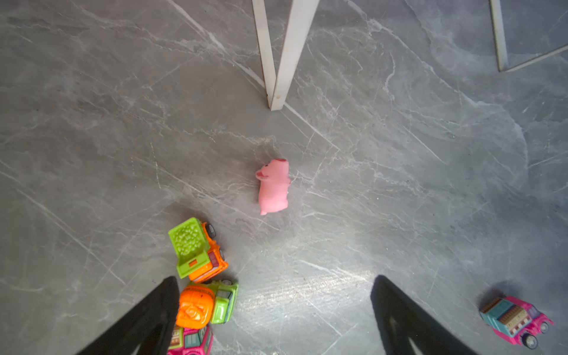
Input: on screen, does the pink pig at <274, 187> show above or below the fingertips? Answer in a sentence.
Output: In the shot, the pink pig at <274, 187> is above the fingertips.
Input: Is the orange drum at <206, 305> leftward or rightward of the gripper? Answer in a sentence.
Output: Pretty sure it's left.
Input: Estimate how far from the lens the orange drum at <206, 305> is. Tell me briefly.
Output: Roughly 6.2 inches.
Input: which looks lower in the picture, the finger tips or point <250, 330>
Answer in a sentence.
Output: In the picture, point <250, 330> appears lower than the finger tips.
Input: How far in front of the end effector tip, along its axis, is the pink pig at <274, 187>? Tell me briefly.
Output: Approx. 3.4 inches.
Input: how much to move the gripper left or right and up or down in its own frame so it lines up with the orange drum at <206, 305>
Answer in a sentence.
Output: Shift 2.2 inches to the left and 2.8 inches down.
